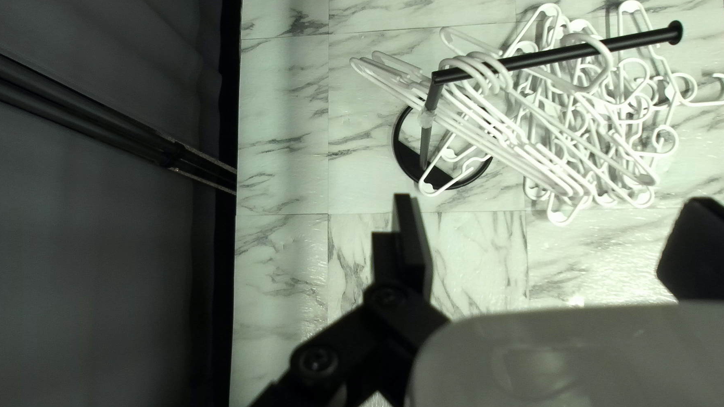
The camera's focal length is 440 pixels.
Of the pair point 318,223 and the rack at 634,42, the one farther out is point 318,223.
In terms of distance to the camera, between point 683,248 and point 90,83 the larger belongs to point 90,83.
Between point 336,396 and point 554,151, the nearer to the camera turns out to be point 336,396.
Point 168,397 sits 686 mm from the camera.
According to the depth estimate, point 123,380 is 595 mm from the camera.
